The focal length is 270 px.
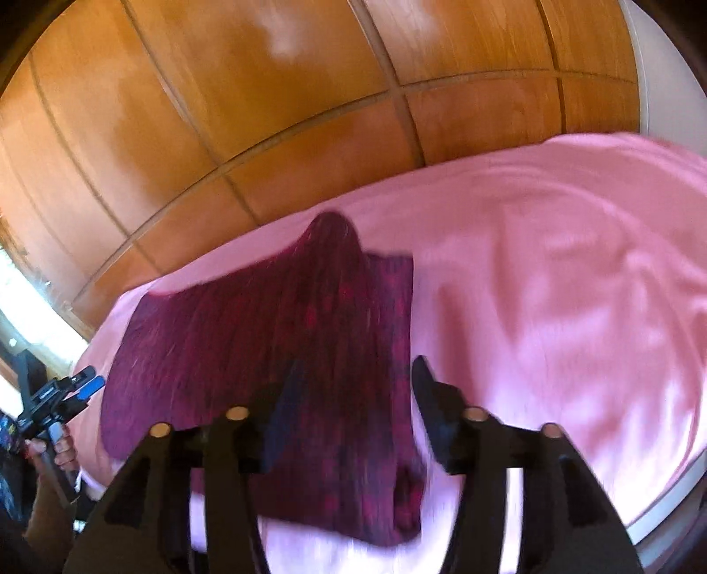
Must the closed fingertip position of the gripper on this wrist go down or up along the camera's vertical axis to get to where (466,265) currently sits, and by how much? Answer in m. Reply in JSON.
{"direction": "up", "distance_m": 0.063}

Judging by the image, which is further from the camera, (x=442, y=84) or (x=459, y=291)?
(x=442, y=84)

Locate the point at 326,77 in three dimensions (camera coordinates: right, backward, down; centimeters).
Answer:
(-5.0, -38.7, -39.9)

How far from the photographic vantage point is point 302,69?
372mm

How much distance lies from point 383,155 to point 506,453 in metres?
0.553

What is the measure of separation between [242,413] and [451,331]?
179 millimetres

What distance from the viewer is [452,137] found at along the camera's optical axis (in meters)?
0.468

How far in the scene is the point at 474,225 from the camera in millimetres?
295

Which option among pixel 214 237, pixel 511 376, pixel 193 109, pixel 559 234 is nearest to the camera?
pixel 511 376

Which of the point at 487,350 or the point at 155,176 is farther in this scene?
the point at 155,176

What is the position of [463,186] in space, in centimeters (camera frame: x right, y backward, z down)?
(17.1, -37.4, -16.4)

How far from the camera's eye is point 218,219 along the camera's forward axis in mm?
589

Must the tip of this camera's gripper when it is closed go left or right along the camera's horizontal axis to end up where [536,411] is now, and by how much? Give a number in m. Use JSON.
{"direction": "right", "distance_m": 0.123}

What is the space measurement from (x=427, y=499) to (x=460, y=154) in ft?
1.930

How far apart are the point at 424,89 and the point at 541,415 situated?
544mm

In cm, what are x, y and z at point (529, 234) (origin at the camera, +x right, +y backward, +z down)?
(19.3, -24.8, -6.3)

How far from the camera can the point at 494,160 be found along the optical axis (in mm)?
412

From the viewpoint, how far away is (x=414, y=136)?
1.553ft

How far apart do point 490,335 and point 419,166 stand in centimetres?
44.3

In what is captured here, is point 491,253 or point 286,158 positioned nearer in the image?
point 491,253

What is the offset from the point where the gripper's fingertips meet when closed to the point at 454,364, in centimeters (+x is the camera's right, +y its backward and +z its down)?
(7.6, -6.2, 1.9)

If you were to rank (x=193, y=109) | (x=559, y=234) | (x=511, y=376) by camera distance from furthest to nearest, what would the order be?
(x=193, y=109)
(x=559, y=234)
(x=511, y=376)

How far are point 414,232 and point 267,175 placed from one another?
1.221ft

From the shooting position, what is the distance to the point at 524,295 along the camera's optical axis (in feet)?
0.663

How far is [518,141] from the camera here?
0.454 meters

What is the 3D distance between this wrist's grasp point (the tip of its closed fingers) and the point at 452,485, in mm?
107

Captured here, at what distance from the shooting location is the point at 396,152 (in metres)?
0.500
